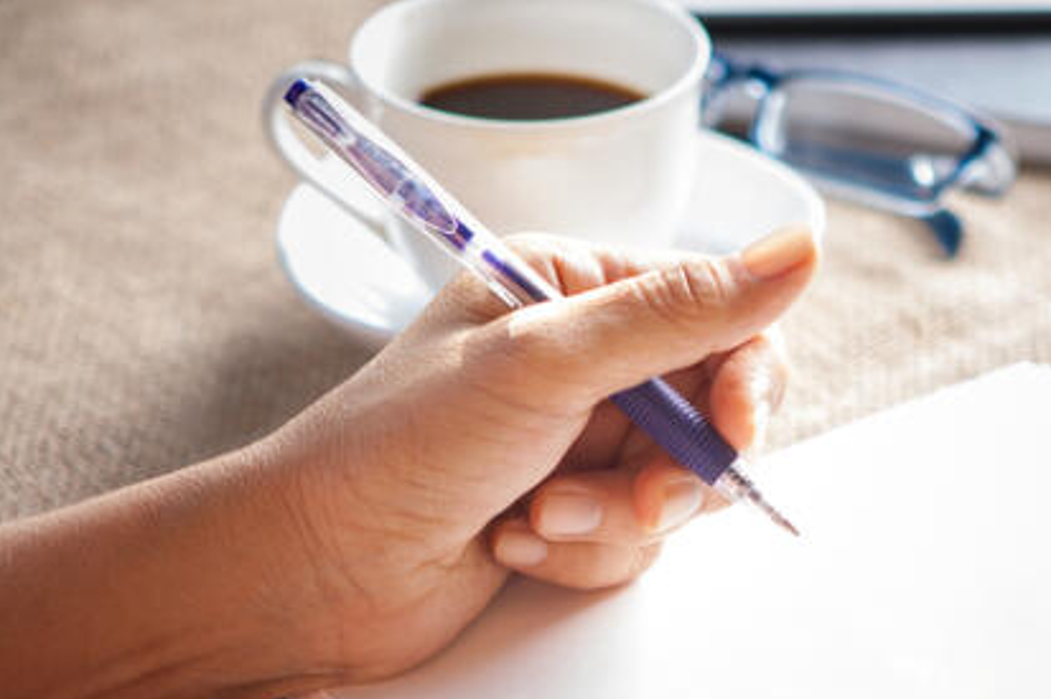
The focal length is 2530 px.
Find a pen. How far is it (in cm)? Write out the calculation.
Pixel: (515, 283)
Endpoints: (291, 85), (800, 532)
Apparent size = sqrt((800 - 291)^2 + (532 - 85)^2) = 677 px
True size: about 13.8 cm
Distance = focal length * true size / apparent size = 2530 * 13.8 / 677 = 51.6 cm
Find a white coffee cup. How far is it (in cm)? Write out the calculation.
Pixel: (520, 156)
Endpoints: (265, 110), (698, 110)
Apparent size = 698 - 265 = 433 px
True size: about 9.8 cm
Distance = focal length * true size / apparent size = 2530 * 9.8 / 433 = 57.3 cm
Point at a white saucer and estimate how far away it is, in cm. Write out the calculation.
Pixel: (398, 296)
Endpoints: (286, 275), (815, 194)
Apparent size = sqrt((815 - 286)^2 + (275 - 194)^2) = 535 px
True size: about 12.6 cm
Distance = focal length * true size / apparent size = 2530 * 12.6 / 535 = 59.6 cm
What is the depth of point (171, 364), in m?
0.573
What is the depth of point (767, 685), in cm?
48.1
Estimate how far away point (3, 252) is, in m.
0.604
